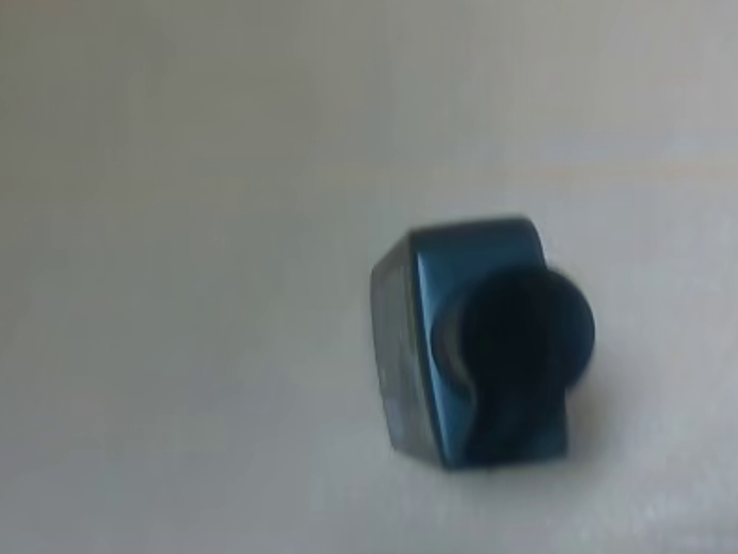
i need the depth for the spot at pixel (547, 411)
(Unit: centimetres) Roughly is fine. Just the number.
29
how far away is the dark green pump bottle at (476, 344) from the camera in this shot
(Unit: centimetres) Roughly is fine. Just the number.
26
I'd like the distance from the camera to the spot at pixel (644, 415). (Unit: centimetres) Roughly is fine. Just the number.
40
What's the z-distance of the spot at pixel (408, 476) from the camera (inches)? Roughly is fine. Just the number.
15
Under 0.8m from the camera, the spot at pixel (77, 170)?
Yes.
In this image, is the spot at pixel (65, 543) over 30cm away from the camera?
Yes.
